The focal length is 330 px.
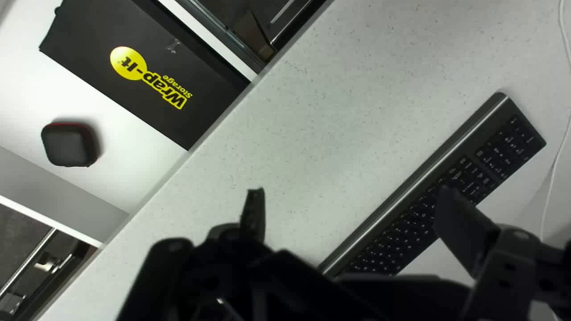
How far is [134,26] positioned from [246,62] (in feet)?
0.493

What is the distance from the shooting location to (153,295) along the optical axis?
8.7 centimetres

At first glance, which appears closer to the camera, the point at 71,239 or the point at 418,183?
the point at 418,183

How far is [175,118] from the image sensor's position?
51.4cm

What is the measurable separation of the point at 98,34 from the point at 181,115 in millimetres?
150

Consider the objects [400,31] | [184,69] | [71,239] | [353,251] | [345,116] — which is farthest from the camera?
[71,239]

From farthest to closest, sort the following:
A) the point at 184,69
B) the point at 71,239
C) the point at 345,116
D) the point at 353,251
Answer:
the point at 71,239
the point at 353,251
the point at 184,69
the point at 345,116

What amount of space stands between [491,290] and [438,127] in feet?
1.376

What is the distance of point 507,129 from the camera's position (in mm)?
483

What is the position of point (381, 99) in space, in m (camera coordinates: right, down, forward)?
(0.121, -0.080, 0.420)

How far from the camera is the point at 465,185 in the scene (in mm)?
526

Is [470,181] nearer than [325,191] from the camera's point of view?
No

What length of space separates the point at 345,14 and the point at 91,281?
503 millimetres

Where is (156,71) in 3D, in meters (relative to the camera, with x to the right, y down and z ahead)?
(-0.185, -0.128, 0.462)

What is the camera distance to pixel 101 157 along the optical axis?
0.562m

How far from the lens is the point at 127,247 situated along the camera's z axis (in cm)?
46.3

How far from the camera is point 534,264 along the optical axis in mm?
94

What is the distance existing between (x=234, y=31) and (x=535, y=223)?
0.657 meters

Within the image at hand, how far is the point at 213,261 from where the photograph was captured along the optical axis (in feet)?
0.367

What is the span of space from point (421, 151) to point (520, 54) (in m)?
0.173

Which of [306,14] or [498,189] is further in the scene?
[498,189]

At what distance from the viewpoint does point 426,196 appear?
514mm

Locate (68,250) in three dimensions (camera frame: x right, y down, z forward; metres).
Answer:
(-0.443, 0.180, 0.663)
